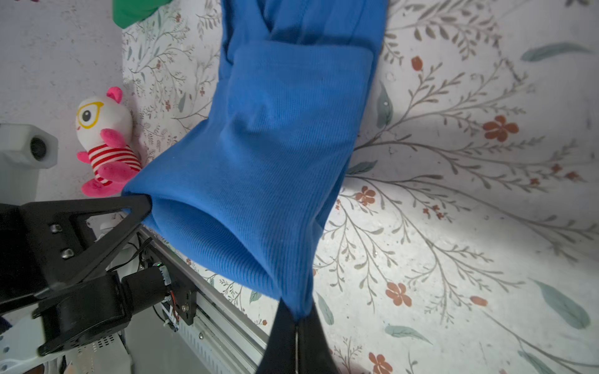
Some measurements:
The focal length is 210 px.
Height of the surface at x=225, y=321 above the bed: 0 millimetres
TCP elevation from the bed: 97 millimetres
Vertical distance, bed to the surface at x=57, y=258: 152 millimetres
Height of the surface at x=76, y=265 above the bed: 143 millimetres
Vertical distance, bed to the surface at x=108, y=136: 55 millimetres
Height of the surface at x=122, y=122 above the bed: 28 millimetres
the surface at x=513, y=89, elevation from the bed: 0 millimetres
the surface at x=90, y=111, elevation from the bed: 71 millimetres
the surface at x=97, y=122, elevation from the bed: 65 millimetres
